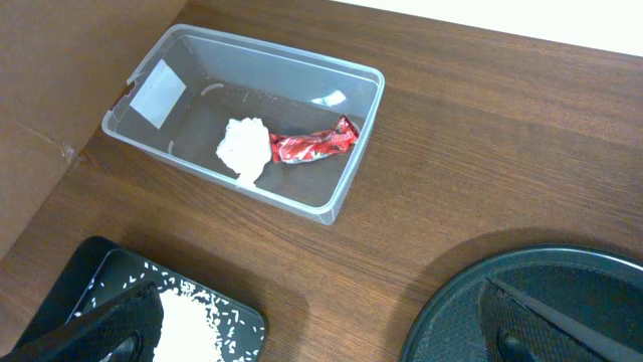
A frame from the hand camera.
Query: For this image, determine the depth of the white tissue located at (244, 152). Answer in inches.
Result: 17.5 in
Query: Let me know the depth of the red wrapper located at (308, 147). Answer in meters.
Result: 0.429 m
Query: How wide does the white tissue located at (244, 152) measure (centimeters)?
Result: 7.3 cm
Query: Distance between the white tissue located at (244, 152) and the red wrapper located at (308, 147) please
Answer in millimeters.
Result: 89 mm
